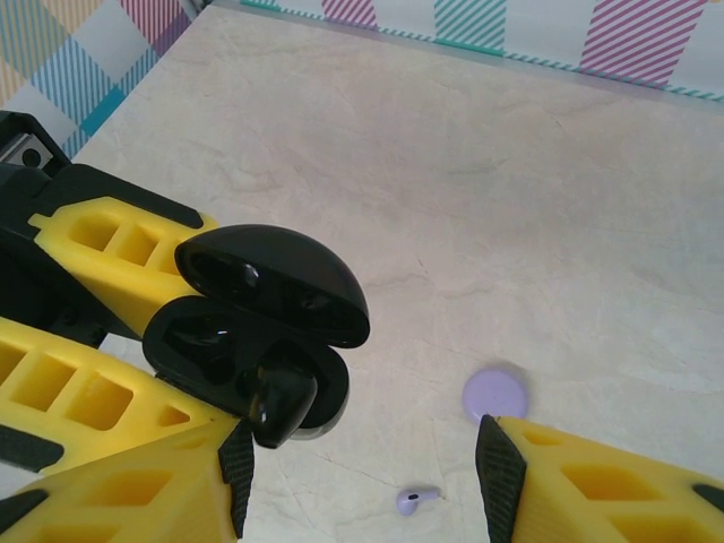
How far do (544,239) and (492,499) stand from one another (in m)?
0.36

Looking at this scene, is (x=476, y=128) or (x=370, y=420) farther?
(x=476, y=128)

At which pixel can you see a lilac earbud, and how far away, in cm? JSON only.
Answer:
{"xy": [415, 499], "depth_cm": 33.3}

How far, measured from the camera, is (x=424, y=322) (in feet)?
1.31

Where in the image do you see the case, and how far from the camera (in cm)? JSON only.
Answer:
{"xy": [226, 327], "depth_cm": 10.3}

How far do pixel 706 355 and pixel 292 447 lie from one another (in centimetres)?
33.7

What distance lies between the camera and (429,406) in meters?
0.37

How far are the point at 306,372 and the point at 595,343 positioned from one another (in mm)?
334

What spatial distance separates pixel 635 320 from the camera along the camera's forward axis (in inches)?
14.12

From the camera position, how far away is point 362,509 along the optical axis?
0.35m

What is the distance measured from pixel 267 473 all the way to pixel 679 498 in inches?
14.48

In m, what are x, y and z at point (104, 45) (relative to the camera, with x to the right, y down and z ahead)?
(-0.373, -0.336, 0.651)

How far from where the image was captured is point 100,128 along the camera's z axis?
62.7cm

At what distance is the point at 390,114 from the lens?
51.1cm

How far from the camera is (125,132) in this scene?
0.61m

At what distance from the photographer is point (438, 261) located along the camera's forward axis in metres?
0.42

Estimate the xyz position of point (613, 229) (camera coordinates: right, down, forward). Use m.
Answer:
(0.230, -0.039, 0.394)

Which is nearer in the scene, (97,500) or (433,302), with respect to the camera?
(97,500)

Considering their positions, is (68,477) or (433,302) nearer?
(68,477)
